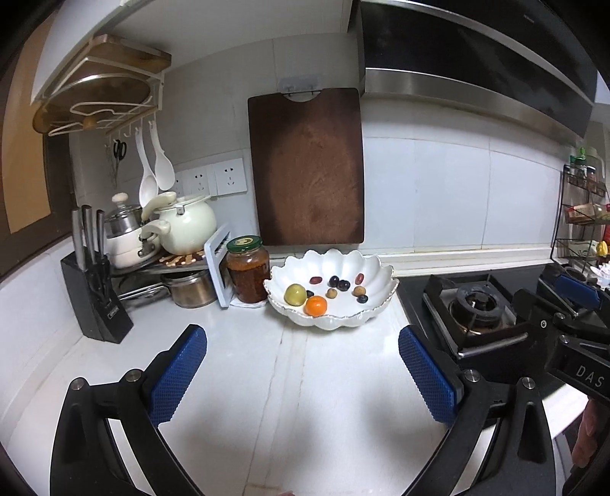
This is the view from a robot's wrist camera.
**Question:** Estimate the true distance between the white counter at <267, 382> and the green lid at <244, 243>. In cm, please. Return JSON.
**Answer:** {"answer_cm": 30.0}

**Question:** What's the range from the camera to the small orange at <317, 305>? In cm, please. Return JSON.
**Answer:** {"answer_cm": 46.0}

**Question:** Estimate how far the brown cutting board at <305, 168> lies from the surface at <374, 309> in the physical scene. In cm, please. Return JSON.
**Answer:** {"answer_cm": 35.2}

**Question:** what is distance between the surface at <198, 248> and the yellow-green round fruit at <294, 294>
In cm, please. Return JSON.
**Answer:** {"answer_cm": 25.4}

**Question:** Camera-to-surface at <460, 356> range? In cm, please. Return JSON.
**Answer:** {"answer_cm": 31.1}

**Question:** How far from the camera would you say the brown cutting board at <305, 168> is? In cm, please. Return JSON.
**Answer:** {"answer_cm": 52.6}

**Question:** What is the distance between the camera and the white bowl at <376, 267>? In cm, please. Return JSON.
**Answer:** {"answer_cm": 55.1}

